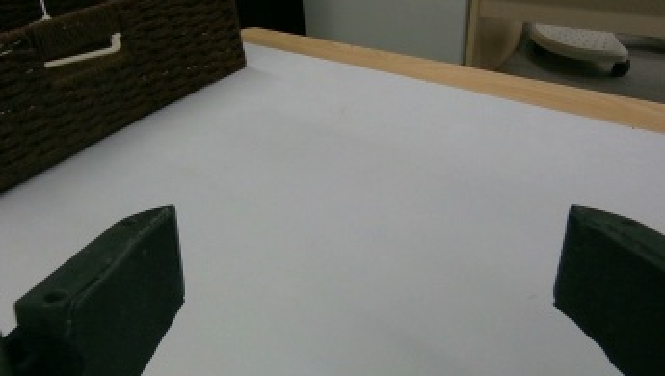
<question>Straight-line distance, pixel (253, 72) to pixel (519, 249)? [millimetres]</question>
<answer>394 millimetres</answer>
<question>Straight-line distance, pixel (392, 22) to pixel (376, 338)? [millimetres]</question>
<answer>1525 millimetres</answer>
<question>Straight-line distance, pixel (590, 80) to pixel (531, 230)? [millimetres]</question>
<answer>1666 millimetres</answer>
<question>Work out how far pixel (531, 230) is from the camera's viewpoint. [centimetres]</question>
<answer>29 centimetres</answer>
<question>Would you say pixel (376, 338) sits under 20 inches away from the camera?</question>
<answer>Yes</answer>
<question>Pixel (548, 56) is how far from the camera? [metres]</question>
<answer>1.82 metres</answer>
